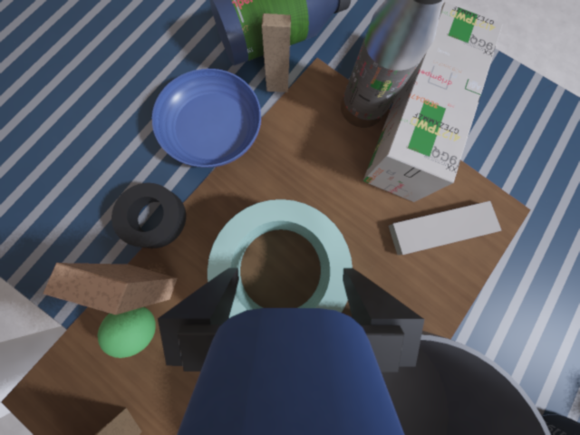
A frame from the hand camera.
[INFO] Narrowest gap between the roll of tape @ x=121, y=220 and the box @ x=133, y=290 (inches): 0.7 in
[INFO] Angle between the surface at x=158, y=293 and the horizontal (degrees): 90 degrees
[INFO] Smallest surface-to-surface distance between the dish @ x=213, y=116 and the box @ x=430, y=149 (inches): 4.4 in
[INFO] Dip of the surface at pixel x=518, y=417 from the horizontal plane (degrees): 86 degrees
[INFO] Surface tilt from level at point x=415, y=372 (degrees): 0 degrees
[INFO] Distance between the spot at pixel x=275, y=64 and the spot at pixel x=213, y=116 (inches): 3.2 in
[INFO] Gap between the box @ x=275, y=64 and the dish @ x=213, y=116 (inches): 0.7 in
